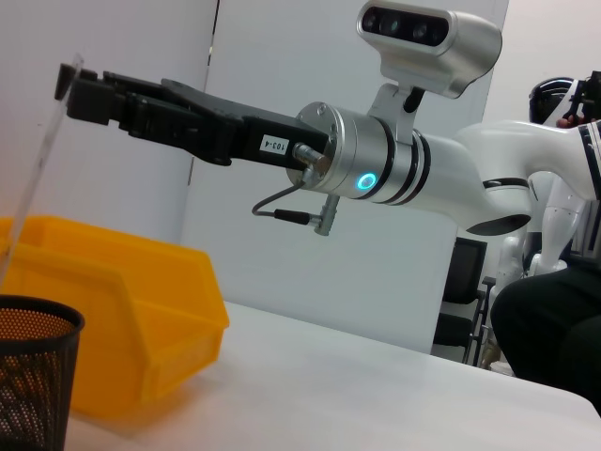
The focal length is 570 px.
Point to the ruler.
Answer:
(38,179)

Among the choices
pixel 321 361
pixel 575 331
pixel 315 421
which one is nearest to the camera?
pixel 315 421

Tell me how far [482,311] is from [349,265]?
6.664ft

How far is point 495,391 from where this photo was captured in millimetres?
677

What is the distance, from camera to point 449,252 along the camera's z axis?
0.78 m

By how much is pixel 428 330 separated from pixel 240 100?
0.43 meters

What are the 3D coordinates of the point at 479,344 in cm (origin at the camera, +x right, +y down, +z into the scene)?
(80.5, 50.8, 250.3)

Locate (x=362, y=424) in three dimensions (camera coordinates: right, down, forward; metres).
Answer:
(0.061, 0.177, 0.516)

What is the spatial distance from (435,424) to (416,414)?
0.02 m

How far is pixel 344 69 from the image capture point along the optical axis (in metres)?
0.80

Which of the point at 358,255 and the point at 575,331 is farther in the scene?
the point at 575,331

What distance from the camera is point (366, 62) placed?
0.79m

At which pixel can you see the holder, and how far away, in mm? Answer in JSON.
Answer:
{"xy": [33, 377], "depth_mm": 300}

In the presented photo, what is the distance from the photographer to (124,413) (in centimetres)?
42.4

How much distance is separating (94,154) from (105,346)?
0.29 meters

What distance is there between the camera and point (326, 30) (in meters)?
0.80

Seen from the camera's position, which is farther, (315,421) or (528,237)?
(528,237)

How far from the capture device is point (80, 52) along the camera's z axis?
0.59 metres

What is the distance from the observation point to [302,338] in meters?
0.74
